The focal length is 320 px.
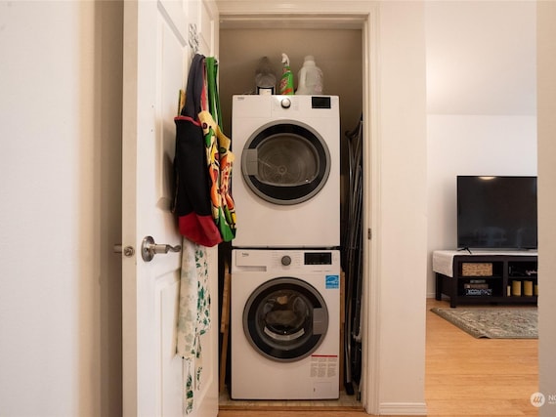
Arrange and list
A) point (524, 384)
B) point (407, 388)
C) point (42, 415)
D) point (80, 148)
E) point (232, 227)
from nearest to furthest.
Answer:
point (42, 415), point (80, 148), point (232, 227), point (407, 388), point (524, 384)

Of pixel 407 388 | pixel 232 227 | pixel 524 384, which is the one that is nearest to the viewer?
pixel 232 227

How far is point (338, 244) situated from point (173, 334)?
1099mm

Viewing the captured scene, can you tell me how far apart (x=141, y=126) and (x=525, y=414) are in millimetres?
2362

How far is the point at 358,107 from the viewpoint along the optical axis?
258 centimetres

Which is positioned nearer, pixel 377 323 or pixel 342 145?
pixel 377 323

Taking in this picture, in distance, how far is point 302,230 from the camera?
1866 millimetres

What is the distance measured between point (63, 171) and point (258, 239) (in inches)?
50.2

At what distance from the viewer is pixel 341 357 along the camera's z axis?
6.47 feet

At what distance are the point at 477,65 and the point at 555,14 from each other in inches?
113

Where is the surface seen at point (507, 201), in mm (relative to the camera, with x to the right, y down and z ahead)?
(2984, -88, 4006)

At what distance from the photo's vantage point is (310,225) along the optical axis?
186cm

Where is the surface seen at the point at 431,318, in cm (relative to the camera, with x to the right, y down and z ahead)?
(166, 119, 337)

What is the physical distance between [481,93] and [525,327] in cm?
259

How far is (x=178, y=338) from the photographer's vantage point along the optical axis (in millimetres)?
1077

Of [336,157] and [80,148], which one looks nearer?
[80,148]

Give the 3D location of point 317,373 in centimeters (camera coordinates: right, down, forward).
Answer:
(23, 96, 184)

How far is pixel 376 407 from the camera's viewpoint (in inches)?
66.9

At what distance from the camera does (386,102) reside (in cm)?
171

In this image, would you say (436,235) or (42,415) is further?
(436,235)

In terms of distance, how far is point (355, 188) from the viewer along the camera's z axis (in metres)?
2.07

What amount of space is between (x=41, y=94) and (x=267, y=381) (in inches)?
69.9

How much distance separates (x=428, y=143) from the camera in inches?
168
